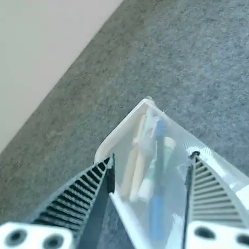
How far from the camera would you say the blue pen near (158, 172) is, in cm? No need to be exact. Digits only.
30
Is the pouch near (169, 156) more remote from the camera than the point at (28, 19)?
no
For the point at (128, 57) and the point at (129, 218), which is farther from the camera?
point at (128, 57)
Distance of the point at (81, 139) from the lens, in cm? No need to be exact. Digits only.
40
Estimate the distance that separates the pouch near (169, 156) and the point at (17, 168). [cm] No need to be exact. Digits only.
29
